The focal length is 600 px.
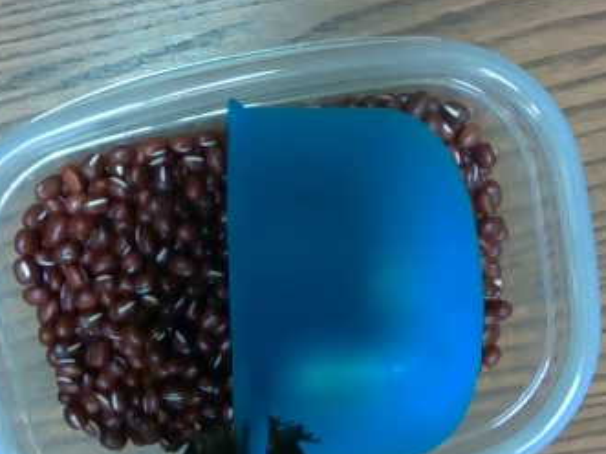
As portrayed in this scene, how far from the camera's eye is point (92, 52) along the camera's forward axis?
7.77 inches

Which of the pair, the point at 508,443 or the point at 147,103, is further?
the point at 508,443

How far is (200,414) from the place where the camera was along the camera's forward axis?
162 millimetres

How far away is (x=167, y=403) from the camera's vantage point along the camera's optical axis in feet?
0.521

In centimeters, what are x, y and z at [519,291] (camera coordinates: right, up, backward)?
(8.1, -2.5, -23.0)

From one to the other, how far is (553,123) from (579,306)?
0.047 m

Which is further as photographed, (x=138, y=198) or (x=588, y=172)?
(x=588, y=172)

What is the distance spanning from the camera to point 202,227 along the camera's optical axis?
0.160 meters

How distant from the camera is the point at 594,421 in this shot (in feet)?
0.797

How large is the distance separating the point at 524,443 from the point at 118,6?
7.17 inches

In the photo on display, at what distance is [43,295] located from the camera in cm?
15.7

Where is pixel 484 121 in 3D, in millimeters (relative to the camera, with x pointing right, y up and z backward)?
(49, 28, -165)

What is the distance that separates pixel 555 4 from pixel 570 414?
0.470ft

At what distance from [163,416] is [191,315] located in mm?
29

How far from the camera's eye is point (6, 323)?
16.1cm

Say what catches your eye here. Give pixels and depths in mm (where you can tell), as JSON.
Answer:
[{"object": "red-brown beans", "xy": [119, 301], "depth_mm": 156}, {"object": "small blue scoop", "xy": [357, 301]}]

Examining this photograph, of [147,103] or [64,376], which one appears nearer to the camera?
[147,103]

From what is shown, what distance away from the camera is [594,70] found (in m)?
0.224
